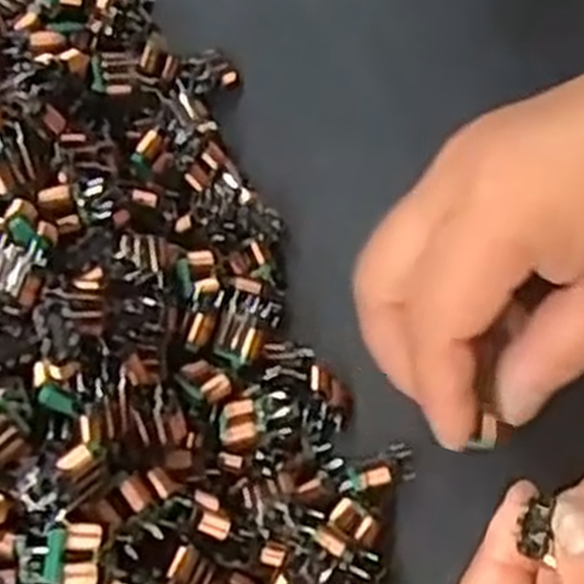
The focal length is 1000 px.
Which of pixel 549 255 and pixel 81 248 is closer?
pixel 549 255

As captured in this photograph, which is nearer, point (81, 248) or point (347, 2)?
point (81, 248)

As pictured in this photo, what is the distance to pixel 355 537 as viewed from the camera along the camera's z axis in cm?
30.8

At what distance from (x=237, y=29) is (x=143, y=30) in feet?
0.111

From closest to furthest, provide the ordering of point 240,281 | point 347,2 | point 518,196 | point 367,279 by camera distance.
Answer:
point 518,196 → point 367,279 → point 240,281 → point 347,2

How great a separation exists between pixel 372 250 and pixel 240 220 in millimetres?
62

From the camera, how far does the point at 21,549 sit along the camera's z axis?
0.835ft

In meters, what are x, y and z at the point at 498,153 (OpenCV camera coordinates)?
(0.054, -0.036, 0.258)

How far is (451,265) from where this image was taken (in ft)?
0.867

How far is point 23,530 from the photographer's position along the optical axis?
255mm

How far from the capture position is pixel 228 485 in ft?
0.986

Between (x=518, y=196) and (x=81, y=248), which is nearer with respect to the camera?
(x=518, y=196)

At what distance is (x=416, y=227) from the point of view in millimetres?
272

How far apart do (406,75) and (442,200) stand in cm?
10.6

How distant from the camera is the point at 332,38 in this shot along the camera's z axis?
35.8 cm

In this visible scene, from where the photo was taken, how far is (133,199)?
322 mm

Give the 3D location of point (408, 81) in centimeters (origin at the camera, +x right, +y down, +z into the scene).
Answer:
(4.2, -7.6, 35.7)

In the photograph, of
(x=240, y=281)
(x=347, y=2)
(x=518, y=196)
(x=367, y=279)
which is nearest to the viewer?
(x=518, y=196)

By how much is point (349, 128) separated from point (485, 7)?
0.070 metres

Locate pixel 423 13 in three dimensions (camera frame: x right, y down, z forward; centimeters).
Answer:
(4.8, -10.3, 36.0)

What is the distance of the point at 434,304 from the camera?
0.269 m

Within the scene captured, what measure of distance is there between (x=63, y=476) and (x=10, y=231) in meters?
0.072

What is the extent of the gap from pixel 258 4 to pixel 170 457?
0.169m
